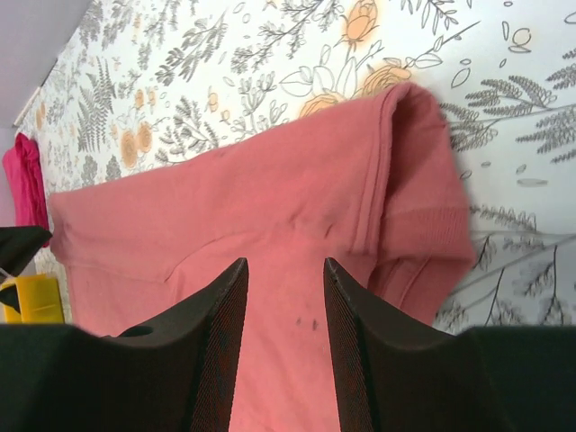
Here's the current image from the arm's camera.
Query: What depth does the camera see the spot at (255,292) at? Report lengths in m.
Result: 0.244 metres
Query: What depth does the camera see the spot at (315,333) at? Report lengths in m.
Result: 0.212 metres
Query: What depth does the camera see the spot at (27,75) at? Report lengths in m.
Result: 0.606 metres
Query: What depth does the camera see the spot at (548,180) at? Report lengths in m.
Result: 0.128 metres
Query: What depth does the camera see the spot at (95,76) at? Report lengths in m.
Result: 0.418 metres
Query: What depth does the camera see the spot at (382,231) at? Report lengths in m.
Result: 0.166 metres
